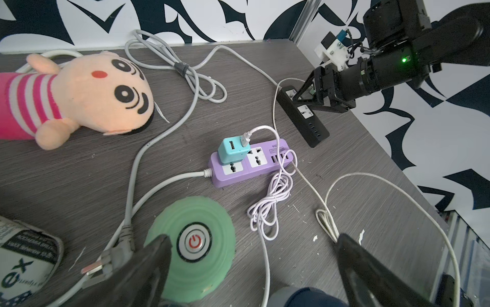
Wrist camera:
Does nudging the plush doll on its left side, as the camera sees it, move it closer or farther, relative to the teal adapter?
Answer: closer
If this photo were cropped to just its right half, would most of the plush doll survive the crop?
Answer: no
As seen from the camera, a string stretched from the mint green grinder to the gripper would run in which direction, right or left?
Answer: right
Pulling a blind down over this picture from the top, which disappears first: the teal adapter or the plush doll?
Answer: the plush doll
